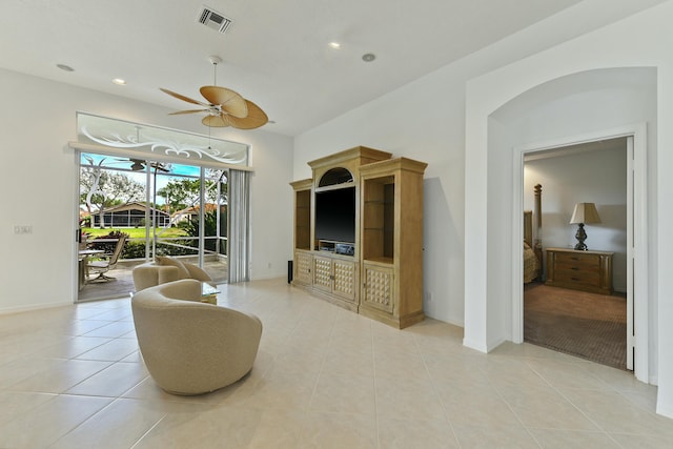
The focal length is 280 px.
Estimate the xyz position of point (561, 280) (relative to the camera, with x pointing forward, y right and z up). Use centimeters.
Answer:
(566, 453, -113)

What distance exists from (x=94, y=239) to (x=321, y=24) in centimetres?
527

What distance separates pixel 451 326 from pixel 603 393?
1.52 m

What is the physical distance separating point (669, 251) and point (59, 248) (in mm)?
6890

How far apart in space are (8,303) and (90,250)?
1.27 meters

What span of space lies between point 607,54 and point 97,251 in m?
7.22

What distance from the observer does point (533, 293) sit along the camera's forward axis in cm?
520

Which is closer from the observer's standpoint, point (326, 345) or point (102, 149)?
point (326, 345)

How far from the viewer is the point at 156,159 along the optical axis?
16.4 feet

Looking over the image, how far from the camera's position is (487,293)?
2.92 metres

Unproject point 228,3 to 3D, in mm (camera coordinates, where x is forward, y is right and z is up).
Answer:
(2611, -1005, 2059)

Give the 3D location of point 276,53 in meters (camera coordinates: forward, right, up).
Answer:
(3.39, -0.73, 2.08)

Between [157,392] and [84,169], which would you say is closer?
[157,392]

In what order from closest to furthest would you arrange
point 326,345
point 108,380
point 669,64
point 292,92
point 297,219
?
1. point 669,64
2. point 108,380
3. point 326,345
4. point 292,92
5. point 297,219

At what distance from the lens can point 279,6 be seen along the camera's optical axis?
2645mm

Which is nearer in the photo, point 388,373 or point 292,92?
point 388,373

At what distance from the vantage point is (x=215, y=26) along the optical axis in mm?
2896

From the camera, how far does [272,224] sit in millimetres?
6422

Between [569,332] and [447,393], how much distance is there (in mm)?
2259

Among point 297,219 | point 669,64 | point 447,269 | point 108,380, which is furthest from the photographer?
point 297,219

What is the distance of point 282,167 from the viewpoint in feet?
21.6

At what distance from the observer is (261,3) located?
2604 mm

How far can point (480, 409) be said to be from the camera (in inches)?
77.4
